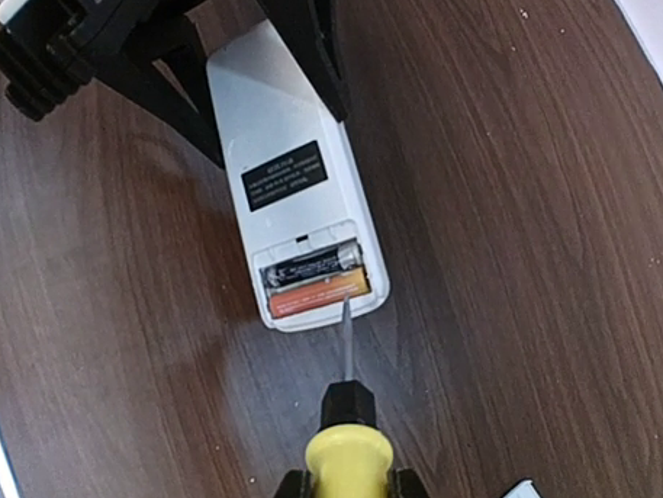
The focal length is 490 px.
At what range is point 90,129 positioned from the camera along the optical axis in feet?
1.032

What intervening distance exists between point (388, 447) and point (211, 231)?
245mm

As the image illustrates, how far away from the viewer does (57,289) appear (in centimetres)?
28.7

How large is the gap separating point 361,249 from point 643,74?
488 millimetres

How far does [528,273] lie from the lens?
1.198ft

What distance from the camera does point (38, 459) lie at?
0.854 feet

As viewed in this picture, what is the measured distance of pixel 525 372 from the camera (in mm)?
347

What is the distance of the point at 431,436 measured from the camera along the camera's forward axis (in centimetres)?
32.1

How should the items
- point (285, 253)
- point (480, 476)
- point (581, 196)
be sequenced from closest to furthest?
1. point (285, 253)
2. point (480, 476)
3. point (581, 196)

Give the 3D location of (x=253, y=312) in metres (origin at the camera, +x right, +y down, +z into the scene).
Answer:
(-0.050, 0.041, 0.314)

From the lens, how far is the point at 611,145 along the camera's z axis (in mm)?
420

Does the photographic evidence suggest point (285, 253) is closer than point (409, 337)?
Yes

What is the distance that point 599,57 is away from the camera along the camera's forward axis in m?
0.448

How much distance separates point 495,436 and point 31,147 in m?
0.395

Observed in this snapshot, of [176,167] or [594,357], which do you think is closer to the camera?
[176,167]

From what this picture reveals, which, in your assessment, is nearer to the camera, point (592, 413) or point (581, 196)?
point (592, 413)

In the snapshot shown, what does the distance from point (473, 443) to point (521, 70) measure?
1.068 ft

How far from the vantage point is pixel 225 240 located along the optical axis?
320 millimetres

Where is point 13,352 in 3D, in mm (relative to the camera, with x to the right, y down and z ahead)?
(-207, 69, 272)

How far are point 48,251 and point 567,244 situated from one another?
396 mm

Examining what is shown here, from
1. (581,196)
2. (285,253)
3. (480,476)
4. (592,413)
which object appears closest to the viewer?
(285,253)

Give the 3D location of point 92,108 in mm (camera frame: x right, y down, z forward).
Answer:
(-174, -100, 318)

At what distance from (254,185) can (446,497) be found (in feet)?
0.846
